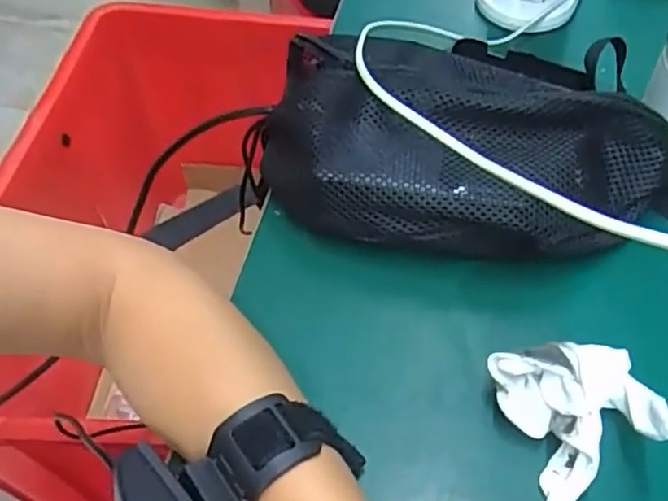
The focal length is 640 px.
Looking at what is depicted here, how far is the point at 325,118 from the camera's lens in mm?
386

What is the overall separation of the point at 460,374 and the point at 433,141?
0.128 meters

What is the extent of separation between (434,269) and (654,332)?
0.462ft

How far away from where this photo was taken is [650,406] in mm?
282

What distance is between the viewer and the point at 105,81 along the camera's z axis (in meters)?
0.948

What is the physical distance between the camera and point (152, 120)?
3.173 feet

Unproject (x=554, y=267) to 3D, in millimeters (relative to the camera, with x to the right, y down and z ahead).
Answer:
(136, 10, 377)

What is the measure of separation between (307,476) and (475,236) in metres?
0.173

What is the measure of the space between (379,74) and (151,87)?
2.064ft

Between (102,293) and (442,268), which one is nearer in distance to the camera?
(102,293)

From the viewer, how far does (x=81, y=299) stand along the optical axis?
0.313m

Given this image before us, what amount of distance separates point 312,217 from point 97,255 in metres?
0.122

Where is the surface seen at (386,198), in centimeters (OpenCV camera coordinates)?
(3.1, -2.9, 36.1)

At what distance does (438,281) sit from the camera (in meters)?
0.383

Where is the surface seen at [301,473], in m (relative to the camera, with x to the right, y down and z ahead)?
(-0.012, 0.088, 0.254)

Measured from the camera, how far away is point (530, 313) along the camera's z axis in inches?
14.57

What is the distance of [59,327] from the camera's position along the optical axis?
30.7 centimetres

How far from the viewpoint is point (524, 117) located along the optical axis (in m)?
0.364

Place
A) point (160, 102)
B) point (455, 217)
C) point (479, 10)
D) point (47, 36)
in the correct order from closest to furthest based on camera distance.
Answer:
point (455, 217) → point (479, 10) → point (160, 102) → point (47, 36)

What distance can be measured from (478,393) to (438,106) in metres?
0.162

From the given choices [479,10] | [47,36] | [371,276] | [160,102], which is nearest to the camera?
[371,276]

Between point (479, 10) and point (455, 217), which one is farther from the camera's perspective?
point (479, 10)

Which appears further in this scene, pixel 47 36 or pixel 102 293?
pixel 47 36
